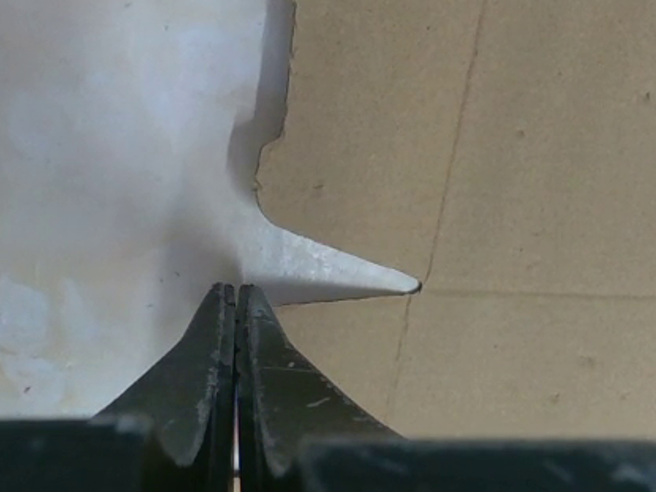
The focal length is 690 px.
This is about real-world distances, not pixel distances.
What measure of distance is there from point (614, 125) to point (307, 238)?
3.14 inches

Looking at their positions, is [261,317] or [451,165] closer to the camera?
[261,317]

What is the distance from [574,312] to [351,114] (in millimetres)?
84

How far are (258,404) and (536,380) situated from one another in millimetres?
125

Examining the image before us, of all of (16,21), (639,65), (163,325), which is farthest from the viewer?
(639,65)

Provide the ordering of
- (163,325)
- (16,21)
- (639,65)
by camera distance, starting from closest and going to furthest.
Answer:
(16,21) → (163,325) → (639,65)

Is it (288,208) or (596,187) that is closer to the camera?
(288,208)

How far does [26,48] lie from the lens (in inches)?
4.75

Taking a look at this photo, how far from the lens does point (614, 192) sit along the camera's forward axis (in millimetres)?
179

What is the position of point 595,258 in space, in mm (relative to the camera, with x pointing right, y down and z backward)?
(67, 3, -184)

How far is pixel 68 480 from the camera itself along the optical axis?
31mm

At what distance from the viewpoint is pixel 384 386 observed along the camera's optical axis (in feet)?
0.573

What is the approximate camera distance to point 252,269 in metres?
0.152

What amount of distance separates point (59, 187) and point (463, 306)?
0.101m

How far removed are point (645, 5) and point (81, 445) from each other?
0.170 m

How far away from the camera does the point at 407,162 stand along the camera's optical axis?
156 mm

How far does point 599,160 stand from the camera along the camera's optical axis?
6.85 inches

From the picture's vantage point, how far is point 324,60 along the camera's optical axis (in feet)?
0.466

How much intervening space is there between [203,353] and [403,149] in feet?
0.243

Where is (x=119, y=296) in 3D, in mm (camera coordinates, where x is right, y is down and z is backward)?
(-45, 11, -143)

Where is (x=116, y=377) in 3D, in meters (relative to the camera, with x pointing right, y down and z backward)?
(-0.047, 0.029, -0.149)

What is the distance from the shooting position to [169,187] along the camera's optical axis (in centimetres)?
13.9
